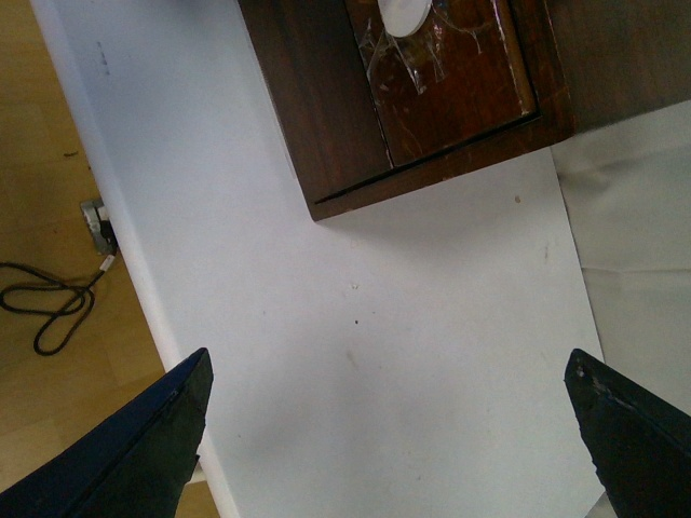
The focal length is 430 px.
In this picture, how far from the camera is the white table located at (357, 325)? Report lengths in mm.
353
Less than 100 mm between the lens and the spot at pixel (416, 139)?
no
I want the one farther from the camera, the spot at pixel (621, 395) or the spot at pixel (100, 251).
spot at pixel (100, 251)
Is the camera more than 290 mm away from the spot at pixel (527, 60)?
no
depth of the spot at pixel (352, 331)
Report lengths in mm.
349
How much distance separates the camera from the spot at pixel (449, 67)? Report lengths in mm.
182
how far the spot at pixel (527, 60) from the white table located at (357, 325)
Report lengths in mm.
237
What depth does the camera see the spot at pixel (379, 335) at? Report lengths in mm.
365
